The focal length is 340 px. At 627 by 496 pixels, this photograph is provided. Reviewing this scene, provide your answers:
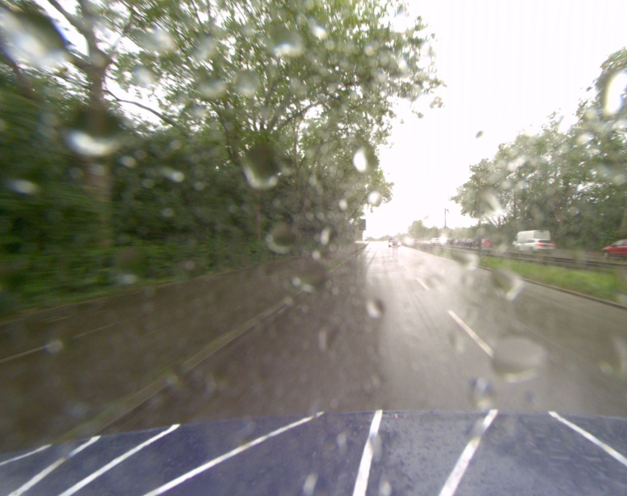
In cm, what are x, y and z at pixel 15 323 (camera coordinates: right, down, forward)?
(-516, 134, 730)

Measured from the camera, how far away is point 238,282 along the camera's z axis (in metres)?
12.7

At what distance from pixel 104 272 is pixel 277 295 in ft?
13.6

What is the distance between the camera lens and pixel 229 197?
16756 mm

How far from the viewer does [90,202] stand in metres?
9.20

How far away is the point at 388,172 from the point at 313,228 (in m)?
32.0

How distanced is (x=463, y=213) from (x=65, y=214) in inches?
2524

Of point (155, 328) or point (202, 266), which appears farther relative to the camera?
point (202, 266)

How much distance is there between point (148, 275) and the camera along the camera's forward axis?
10845mm

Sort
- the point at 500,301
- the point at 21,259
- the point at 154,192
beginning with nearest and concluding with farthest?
1. the point at 500,301
2. the point at 21,259
3. the point at 154,192

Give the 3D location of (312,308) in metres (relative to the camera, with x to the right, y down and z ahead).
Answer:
(0.06, 1.48, 8.49)

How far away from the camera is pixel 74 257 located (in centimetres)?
856

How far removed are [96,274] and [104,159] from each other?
10.8 ft

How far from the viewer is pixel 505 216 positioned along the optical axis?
62243 millimetres

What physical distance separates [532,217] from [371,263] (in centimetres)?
3227

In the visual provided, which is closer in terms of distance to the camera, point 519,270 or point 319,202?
point 519,270

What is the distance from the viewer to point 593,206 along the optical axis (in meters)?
38.9

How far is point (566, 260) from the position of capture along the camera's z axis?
59.7 ft

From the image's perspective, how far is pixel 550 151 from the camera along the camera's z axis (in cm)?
4507

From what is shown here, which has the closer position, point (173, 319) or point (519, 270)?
point (173, 319)

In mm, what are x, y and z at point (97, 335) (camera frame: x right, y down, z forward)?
(-3403, 1421, 6398)

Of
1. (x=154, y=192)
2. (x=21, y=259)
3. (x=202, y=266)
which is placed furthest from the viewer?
(x=202, y=266)

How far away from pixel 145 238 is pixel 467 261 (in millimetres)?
15266
